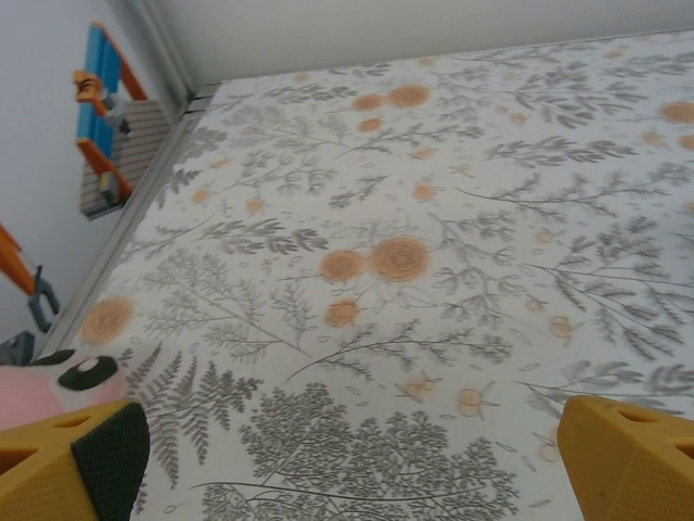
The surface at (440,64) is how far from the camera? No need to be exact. It's roughly 44 cm from the lens.
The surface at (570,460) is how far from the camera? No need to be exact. It's roughly 9 cm from the lens.
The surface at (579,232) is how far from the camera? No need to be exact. It's roughly 28 cm from the lens.
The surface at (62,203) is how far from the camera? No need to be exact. It's roughly 40 cm from the lens.
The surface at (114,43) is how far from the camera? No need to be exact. It's roughly 46 cm from the lens.
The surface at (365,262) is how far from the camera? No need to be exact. It's roughly 30 cm from the lens.
